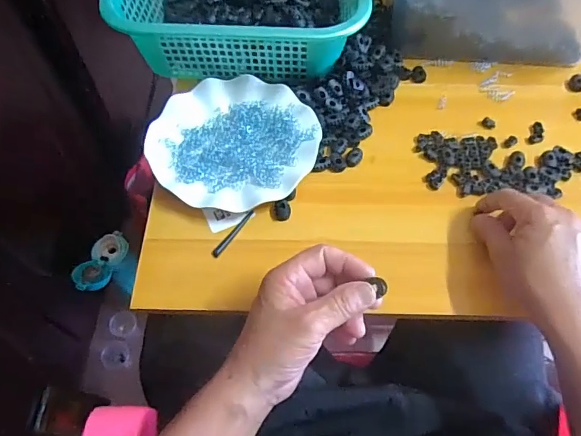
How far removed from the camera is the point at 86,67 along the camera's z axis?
0.73m

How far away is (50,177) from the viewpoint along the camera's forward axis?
0.71 meters

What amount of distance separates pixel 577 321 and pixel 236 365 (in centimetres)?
25.9

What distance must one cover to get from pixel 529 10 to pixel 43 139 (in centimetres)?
72.5

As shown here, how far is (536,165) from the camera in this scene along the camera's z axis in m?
0.50

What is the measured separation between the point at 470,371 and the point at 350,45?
391 millimetres

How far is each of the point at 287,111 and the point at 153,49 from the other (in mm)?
171

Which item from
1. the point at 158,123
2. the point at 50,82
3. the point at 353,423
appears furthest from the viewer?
the point at 50,82

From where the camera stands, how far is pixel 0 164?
60.7cm

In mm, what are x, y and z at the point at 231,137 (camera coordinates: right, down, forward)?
(-66, -90, 515)

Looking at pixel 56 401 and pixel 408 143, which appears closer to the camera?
pixel 408 143

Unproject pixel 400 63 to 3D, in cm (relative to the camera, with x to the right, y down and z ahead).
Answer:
(13.7, -19.2, 57.1)

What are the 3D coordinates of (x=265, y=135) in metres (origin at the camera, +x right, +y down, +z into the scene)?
(-0.029, -0.093, 0.516)

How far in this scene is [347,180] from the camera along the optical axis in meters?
0.51

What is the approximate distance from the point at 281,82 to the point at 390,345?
1.108 ft

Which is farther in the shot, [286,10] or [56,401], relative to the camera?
[56,401]

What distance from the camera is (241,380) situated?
0.32 metres

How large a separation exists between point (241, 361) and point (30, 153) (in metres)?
0.53

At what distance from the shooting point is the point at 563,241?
38.2 centimetres

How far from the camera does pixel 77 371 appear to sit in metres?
0.76

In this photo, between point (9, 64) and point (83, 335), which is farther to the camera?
point (83, 335)

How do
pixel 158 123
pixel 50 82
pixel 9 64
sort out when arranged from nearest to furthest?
pixel 158 123, pixel 9 64, pixel 50 82

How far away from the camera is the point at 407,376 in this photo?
0.50 m
